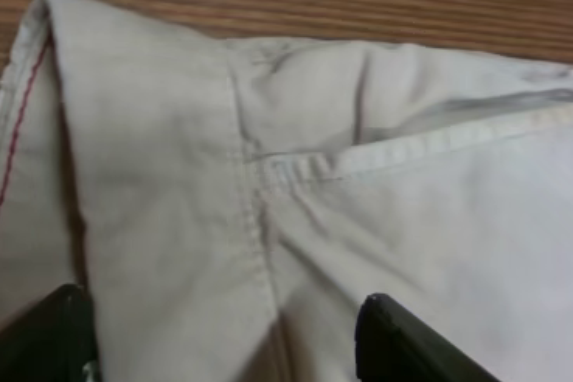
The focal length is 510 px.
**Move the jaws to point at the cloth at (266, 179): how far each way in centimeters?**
right: 1.1 centimeters and up: 0.4 centimeters

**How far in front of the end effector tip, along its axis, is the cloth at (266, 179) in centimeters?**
4.3 centimeters

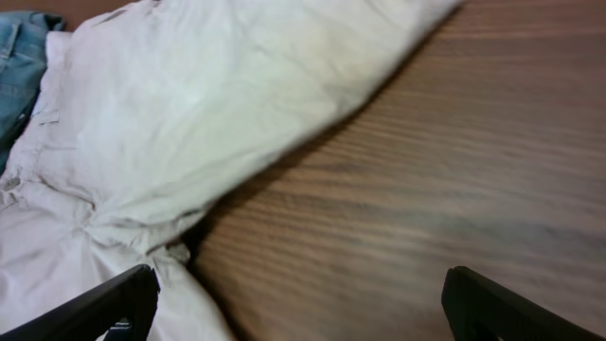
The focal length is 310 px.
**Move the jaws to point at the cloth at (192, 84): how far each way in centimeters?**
left: 10.0 centimeters and up: 2.5 centimeters

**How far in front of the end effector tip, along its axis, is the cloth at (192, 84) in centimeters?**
21.6 centimeters

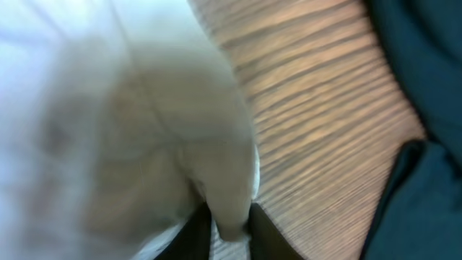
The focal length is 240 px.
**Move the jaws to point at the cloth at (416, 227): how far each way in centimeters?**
right: 13.8 centimeters and down: 6.7 centimeters

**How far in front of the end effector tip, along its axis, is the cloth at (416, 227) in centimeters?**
5.5 centimeters

